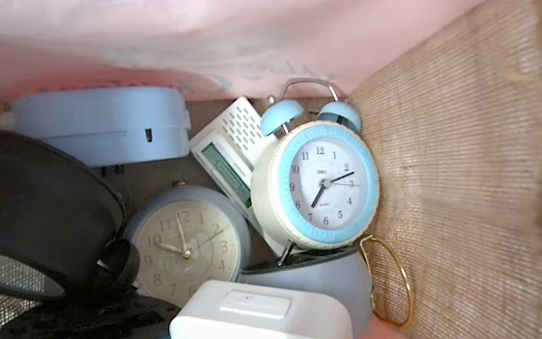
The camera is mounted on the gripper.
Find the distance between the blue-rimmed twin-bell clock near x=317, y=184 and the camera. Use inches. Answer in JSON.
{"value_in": 10.3}
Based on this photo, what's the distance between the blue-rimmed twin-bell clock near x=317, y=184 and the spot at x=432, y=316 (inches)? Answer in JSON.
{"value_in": 4.1}
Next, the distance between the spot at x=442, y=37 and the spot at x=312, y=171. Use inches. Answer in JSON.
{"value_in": 4.7}
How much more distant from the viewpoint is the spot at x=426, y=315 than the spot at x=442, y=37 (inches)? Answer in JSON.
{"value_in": 1.8}
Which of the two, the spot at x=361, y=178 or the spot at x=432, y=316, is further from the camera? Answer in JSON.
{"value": "spot at x=361, y=178"}
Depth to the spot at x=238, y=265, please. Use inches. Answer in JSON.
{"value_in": 10.7}
